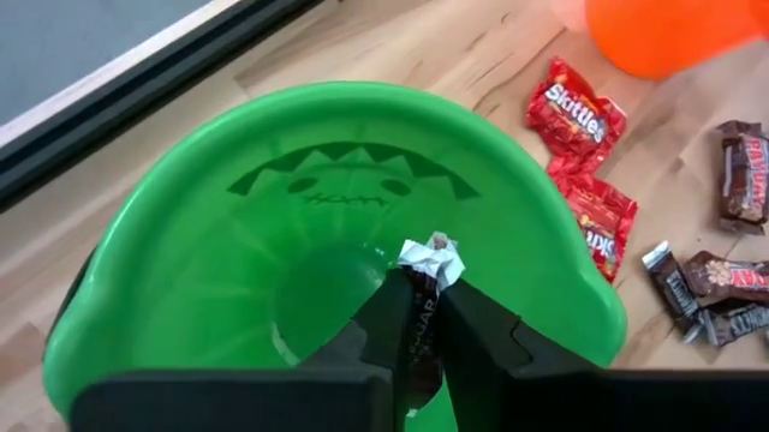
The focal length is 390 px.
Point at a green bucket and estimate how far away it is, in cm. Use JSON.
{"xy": [204, 228], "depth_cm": 14.7}
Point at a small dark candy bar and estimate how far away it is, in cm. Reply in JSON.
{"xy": [428, 267], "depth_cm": 9.8}
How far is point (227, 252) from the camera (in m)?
0.18
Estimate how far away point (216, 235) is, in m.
0.16
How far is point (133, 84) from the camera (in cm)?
23.2
